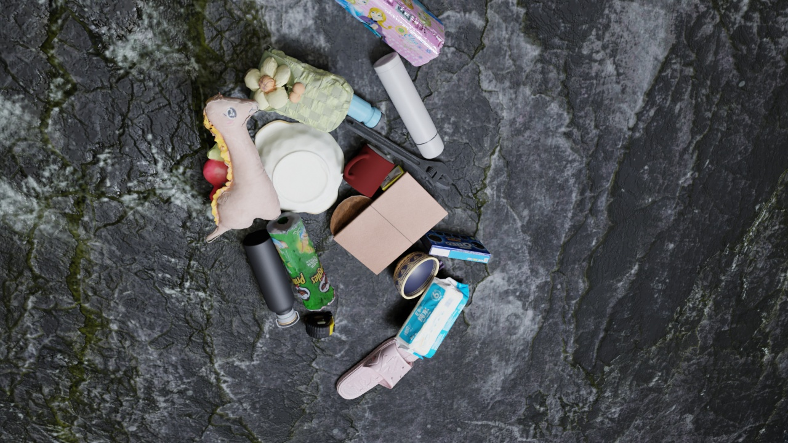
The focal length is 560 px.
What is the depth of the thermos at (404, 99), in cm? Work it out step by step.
Edges: (383, 56), (435, 157)
Real span parallel to the image plane ≈ 22.4 cm
Apparent span = √((435 - 383)² + (157 - 56)²) = 114 px
Depth = focal length × real span / apparent span = 560 × 22.4 / 114 = 110.0 cm
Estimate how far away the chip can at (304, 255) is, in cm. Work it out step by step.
Edges: (280, 215), (324, 307)
Real span parallel to the image plane ≈ 21.0 cm
Apparent span = √((324 - 280)² + (307 - 215)²) = 102 px
Depth = focal length × real span / apparent span = 560 × 21.0 / 102 = 115.3 cm
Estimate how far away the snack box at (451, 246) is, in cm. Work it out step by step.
Edges: (421, 240), (489, 252)
Real span parallel to the image plane ≈ 15.5 cm
Apparent span = √((489 - 421)² + (252 - 240)²) = 69 px
Depth = focal length × real span / apparent span = 560 × 15.5 / 69 = 125.8 cm
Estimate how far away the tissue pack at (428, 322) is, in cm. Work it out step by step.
Edges: (456, 280), (409, 352)
Real span parallel to the image plane ≈ 19.9 cm
Apparent span = √((456 - 409)² + (352 - 280)²) = 86 px
Depth = focal length × real span / apparent span = 560 × 19.9 / 86 = 129.6 cm
